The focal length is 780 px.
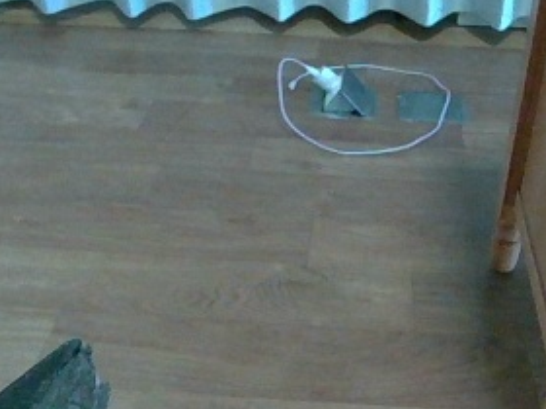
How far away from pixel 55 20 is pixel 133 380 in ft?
3.909

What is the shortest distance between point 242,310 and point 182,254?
144mm

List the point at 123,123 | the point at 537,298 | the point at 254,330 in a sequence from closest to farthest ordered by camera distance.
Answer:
the point at 537,298
the point at 254,330
the point at 123,123

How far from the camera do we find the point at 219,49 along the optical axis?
5.466 feet

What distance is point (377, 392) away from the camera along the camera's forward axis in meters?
0.819

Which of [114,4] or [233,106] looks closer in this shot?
[233,106]

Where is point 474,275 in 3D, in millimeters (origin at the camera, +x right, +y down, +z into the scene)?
(260, 92, 984)

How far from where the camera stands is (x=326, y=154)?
4.157ft

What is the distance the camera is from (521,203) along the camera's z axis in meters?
0.894

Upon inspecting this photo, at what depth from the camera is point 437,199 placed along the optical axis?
1143 millimetres

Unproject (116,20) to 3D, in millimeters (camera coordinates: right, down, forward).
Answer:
(-355, -420, 1816)

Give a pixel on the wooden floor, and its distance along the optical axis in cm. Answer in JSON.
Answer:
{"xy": [102, 285], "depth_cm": 99.0}

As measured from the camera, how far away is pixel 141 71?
1.567m

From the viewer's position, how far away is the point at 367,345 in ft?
2.894

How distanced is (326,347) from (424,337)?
4.52 inches

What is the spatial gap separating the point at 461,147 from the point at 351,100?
0.243 metres

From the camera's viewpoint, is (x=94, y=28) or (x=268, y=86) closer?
(x=268, y=86)

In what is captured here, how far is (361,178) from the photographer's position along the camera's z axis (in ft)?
3.948
